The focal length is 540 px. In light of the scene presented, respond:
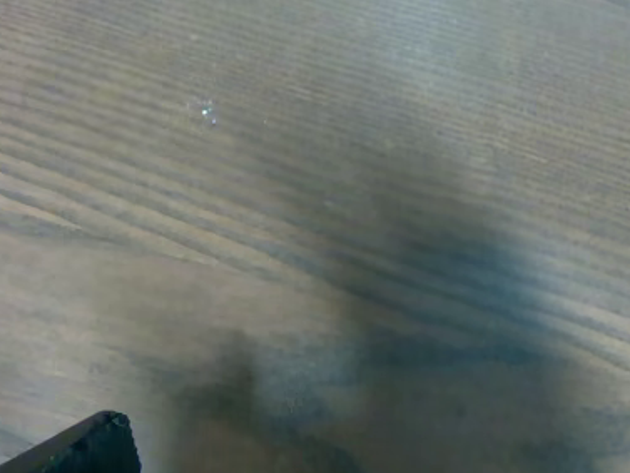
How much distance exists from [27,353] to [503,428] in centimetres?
14.8

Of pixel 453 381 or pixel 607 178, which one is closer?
pixel 453 381

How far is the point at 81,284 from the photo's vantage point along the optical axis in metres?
0.184

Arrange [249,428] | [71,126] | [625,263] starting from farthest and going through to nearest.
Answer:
[71,126], [625,263], [249,428]

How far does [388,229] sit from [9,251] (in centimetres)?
12.6

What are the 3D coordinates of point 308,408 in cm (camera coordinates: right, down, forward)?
(-0.2, 5.3, 16.6)

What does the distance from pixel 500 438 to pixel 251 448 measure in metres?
0.076

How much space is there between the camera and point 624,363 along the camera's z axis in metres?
0.170

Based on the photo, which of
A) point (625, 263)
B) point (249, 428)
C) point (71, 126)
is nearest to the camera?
point (249, 428)

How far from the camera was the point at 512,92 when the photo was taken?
0.220m

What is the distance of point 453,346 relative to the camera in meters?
0.174

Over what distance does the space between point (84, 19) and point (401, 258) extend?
163 millimetres

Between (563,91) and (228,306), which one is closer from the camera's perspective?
(228,306)

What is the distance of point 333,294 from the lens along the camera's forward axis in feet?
0.597

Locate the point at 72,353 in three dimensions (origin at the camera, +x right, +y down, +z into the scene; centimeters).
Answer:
(-7.3, 3.6, 17.5)

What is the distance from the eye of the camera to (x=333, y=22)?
0.236 metres

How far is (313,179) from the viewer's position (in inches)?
7.92

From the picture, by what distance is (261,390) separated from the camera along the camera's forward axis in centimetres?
16.9

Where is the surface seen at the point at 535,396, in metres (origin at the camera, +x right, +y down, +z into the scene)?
(0.071, 0.052, 0.166)

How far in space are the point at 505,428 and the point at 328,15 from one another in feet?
0.592

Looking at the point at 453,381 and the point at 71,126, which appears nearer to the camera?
the point at 453,381

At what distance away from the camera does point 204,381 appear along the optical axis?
6.71 inches

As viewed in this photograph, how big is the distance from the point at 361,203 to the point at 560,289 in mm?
77
